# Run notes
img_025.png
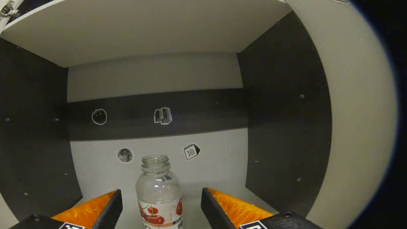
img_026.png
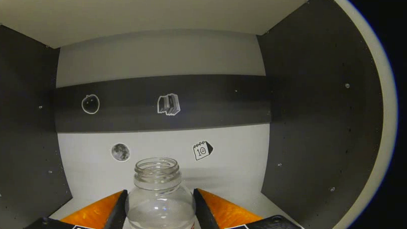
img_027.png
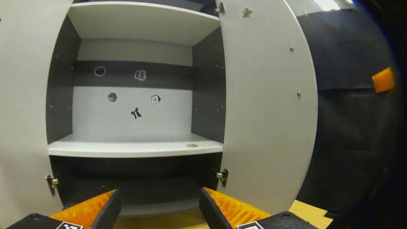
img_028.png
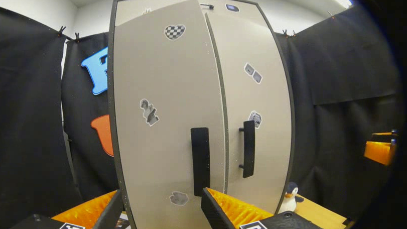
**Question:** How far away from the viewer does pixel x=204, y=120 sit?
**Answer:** 27.8 centimetres

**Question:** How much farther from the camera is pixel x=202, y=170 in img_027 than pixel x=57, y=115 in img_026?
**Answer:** 29.1 centimetres

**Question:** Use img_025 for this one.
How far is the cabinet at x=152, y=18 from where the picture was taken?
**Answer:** 20.9 centimetres

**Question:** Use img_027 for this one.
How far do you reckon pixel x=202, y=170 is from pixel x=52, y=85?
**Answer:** 54.1 centimetres

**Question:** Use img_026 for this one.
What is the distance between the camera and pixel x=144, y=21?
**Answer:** 23.5 centimetres

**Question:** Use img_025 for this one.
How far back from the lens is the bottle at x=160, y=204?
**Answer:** 16.0 centimetres

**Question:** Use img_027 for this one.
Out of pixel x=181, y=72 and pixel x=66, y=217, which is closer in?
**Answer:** pixel x=66, y=217

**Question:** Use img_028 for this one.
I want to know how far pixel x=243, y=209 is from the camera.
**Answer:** 10.2 centimetres

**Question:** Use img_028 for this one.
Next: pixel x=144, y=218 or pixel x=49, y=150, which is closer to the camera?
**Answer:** pixel x=144, y=218

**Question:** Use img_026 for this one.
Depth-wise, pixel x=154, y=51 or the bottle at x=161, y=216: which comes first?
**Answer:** the bottle at x=161, y=216

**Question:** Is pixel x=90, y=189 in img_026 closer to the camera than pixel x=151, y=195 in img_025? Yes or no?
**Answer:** no

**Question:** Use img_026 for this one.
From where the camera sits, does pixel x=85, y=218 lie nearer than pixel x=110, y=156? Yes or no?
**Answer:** yes

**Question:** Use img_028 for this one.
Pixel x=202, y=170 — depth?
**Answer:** 27.5 centimetres

